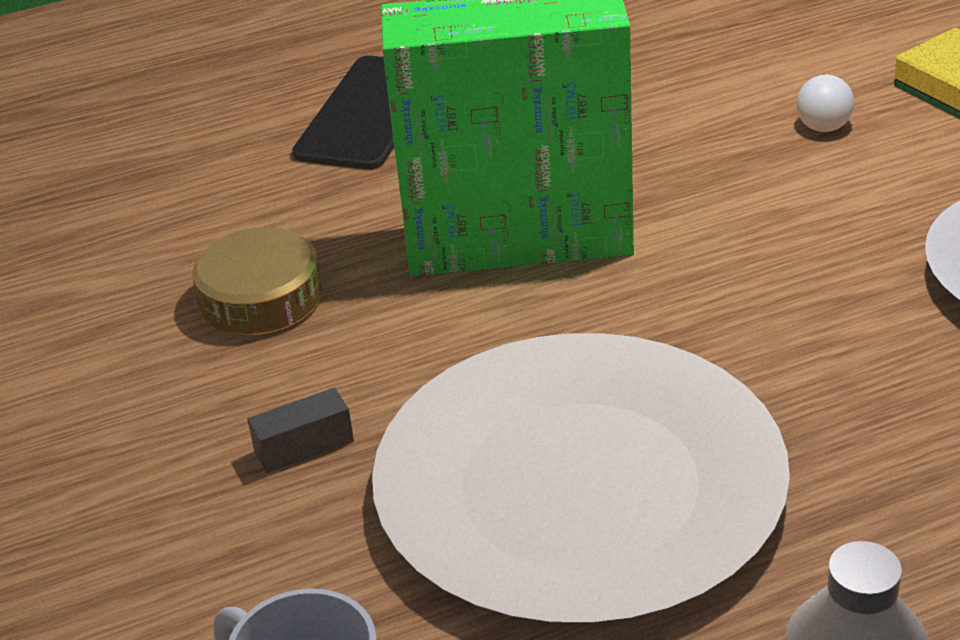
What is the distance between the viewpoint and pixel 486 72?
1056mm

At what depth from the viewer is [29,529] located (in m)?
0.982

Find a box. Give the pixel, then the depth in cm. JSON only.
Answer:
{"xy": [510, 130], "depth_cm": 108.3}

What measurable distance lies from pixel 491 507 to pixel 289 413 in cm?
14.0

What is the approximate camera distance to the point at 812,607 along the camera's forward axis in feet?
2.383

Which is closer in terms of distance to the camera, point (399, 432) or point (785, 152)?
point (399, 432)

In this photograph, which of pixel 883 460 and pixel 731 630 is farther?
pixel 883 460

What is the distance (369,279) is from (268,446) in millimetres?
197

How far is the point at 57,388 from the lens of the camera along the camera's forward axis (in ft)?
3.555

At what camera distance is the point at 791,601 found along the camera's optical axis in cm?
89.7

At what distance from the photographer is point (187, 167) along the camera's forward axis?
4.212 ft

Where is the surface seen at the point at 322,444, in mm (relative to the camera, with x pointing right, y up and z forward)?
(-96, -76, 1012)

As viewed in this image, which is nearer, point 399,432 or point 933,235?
point 399,432

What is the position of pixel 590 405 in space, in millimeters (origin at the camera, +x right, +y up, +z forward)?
(69, -53, 1027)

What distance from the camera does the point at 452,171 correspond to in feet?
3.609

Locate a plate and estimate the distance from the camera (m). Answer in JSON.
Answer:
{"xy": [580, 477], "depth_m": 0.978}

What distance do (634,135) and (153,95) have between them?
1.330 ft

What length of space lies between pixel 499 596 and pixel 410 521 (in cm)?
7.9

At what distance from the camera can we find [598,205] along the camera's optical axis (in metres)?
1.125
